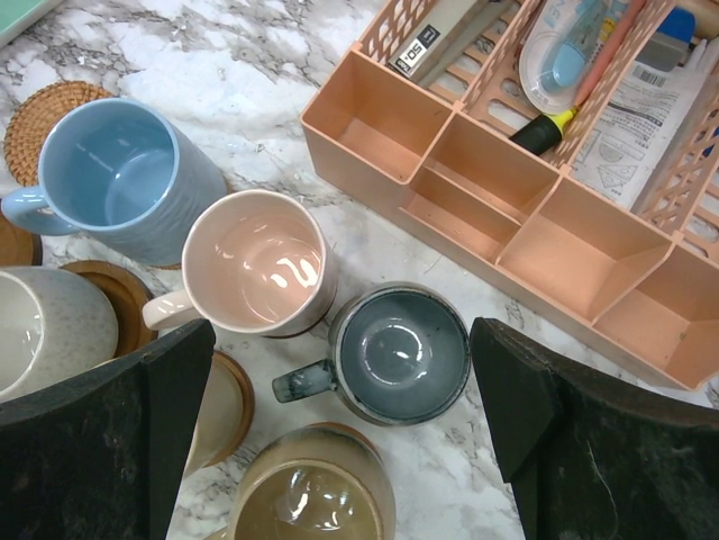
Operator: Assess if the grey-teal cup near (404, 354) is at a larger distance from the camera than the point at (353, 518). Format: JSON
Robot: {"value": true}
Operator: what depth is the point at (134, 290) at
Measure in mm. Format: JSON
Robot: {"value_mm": 346}
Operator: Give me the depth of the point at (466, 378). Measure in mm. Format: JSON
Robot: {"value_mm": 255}
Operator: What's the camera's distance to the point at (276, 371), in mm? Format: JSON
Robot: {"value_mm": 346}
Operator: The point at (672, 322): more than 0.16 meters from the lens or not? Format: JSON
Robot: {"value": true}
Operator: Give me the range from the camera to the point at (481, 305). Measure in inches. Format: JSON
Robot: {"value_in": 14}
